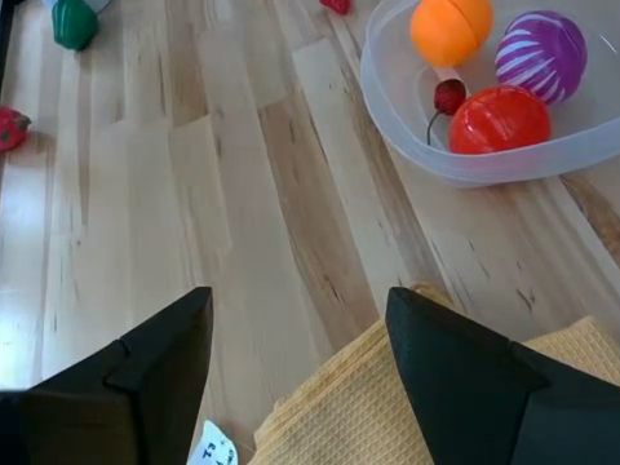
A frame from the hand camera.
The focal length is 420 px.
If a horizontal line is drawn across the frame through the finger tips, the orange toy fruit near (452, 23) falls above it.
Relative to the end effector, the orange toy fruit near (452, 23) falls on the right.
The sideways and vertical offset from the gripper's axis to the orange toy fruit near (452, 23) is 11.1 cm right and 9.5 cm up.
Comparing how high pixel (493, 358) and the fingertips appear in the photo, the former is lower.
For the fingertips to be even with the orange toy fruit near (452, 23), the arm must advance 21.3 cm.
